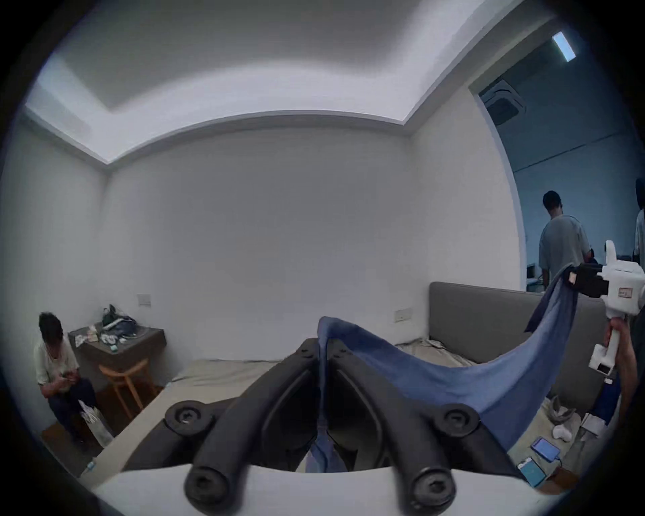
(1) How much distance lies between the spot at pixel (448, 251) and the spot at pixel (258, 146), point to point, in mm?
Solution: Roughly 1700 mm in a straight line.
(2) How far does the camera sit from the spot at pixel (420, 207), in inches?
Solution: I'd say 58.1 in.
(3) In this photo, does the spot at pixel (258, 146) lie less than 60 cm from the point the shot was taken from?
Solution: No
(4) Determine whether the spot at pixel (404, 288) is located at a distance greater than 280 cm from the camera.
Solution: No
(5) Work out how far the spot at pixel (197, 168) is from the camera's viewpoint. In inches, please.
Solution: Maybe 49.1 in.
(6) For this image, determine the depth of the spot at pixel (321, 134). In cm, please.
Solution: About 137.5 cm from the camera.
